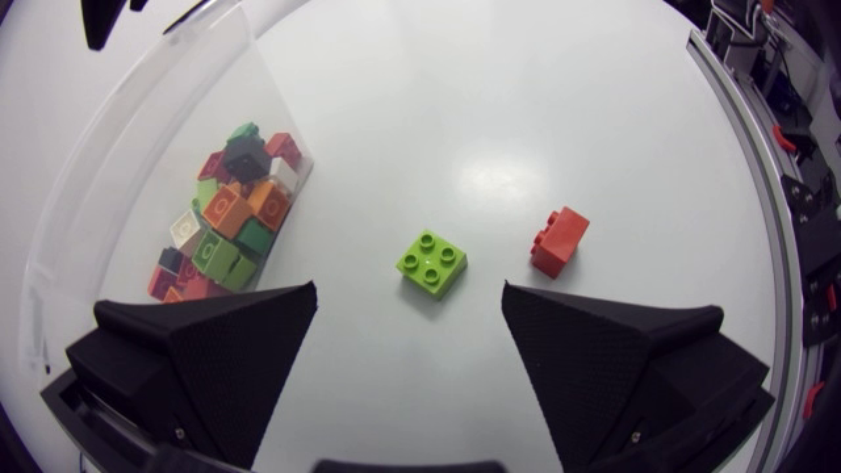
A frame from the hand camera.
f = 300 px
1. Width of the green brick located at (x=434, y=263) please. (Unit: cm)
Somewhere near 3.4 centimeters.
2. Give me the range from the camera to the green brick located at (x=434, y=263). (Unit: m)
Roughly 0.176 meters.
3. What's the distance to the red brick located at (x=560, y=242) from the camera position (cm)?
It's about 15.0 centimeters away.
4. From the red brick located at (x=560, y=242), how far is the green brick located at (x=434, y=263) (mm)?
roughly 75 millimeters
